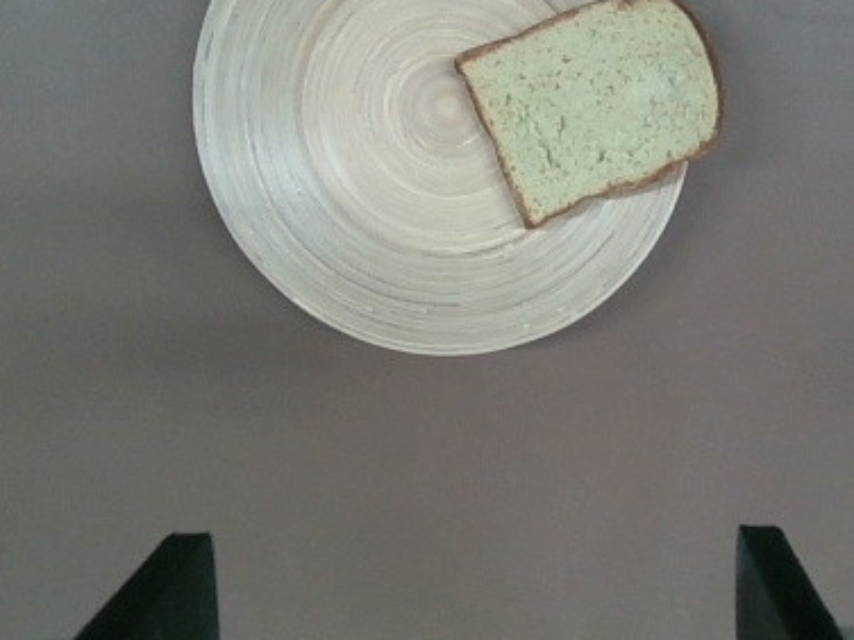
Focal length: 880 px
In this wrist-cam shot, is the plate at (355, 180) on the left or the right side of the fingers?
Left
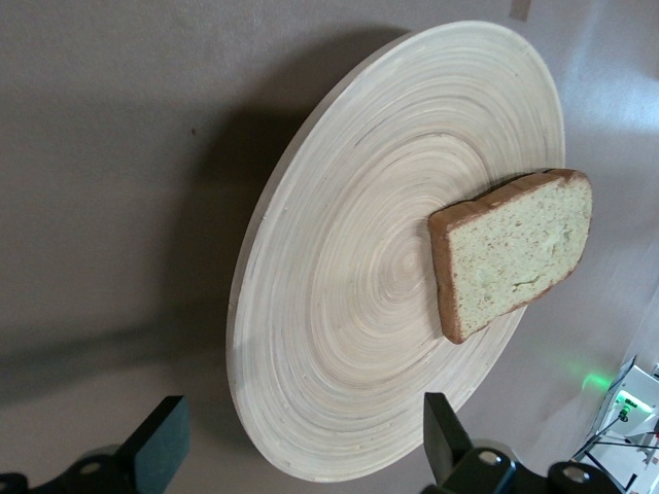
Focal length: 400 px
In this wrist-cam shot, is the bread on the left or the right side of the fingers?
Right
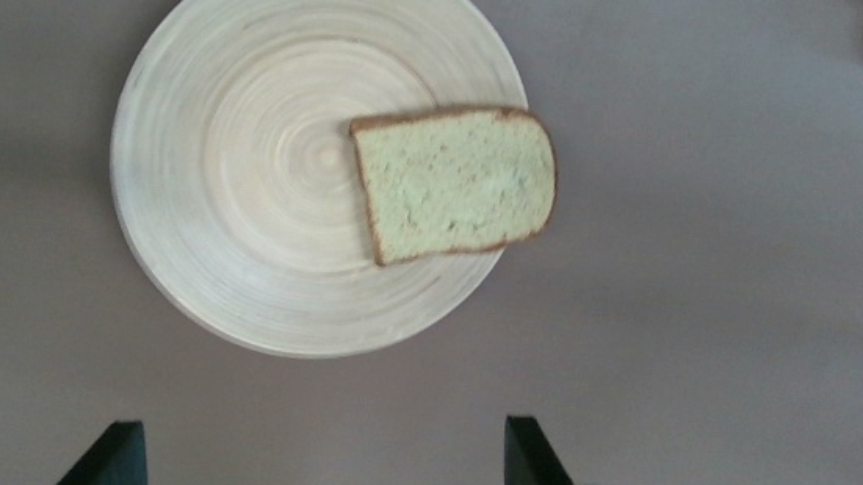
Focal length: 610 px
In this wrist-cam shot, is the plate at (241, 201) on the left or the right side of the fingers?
Left
